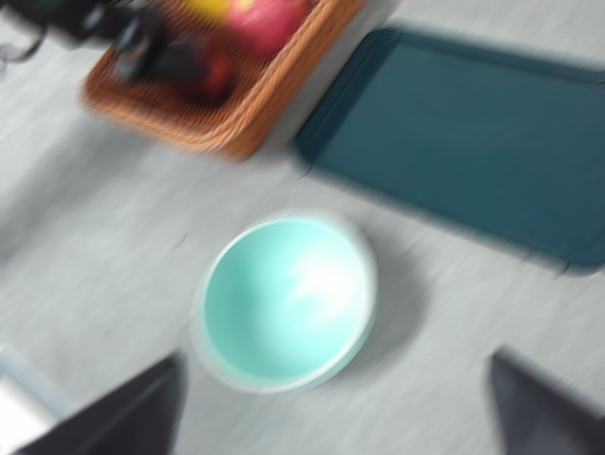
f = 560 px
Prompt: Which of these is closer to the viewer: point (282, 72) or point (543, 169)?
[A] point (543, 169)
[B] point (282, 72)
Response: [A] point (543, 169)

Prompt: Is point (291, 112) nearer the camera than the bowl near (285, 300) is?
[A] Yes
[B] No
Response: [B] No

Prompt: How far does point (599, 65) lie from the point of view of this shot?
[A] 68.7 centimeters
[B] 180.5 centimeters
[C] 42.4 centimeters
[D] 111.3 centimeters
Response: [C] 42.4 centimeters

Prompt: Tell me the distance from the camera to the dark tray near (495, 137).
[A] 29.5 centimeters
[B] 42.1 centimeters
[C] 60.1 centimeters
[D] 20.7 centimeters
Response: [B] 42.1 centimeters

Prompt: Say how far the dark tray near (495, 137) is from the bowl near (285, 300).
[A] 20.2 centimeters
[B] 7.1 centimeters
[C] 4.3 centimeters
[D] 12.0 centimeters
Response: [A] 20.2 centimeters

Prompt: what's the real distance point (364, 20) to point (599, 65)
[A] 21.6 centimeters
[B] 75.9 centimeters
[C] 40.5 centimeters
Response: [A] 21.6 centimeters

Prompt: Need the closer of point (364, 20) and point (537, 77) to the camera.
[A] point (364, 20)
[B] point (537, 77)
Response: [B] point (537, 77)

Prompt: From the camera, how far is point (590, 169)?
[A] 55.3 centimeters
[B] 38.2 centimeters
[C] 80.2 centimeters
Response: [B] 38.2 centimeters

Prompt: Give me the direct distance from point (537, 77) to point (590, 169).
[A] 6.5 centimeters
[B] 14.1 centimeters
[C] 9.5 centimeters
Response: [C] 9.5 centimeters

